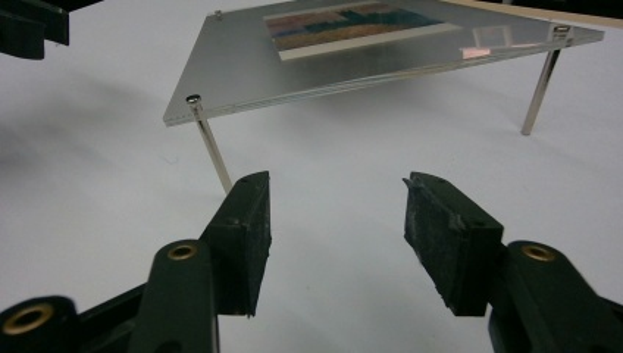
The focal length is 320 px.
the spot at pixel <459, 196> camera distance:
8.2 cm
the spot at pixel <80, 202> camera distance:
22.2 cm
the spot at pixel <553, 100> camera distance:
25.3 cm
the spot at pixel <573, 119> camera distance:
23.6 cm
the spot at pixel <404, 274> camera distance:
16.7 cm
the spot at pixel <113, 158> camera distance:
25.1 cm
